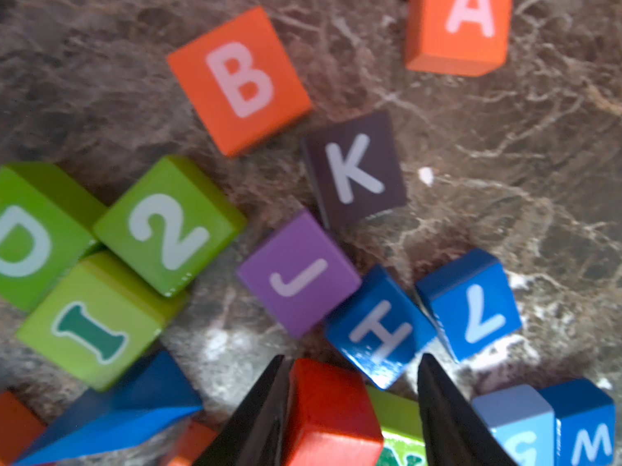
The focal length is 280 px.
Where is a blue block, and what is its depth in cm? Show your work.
Pixel: (378, 328)
Edges: (350, 359), (408, 298)
Span in the image = √((408 − 350)² + (359 − 298)²) = 84 px
Actual span ≈ 2.9 cm
Depth = focal length × actual span / span in the image = 280 × 2.9 / 84 = 9.7 cm
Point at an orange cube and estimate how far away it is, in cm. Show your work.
Pixel: (233, 70)
Edges: (195, 109), (287, 55)
Span in the image = √((287 − 195)² + (109 − 55)²) = 107 px
Actual span ≈ 2.9 cm
Depth = focal length × actual span / span in the image = 280 × 2.9 / 107 = 7.6 cm
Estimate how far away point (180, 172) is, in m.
0.080
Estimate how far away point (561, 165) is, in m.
0.114
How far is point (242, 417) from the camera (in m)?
0.068
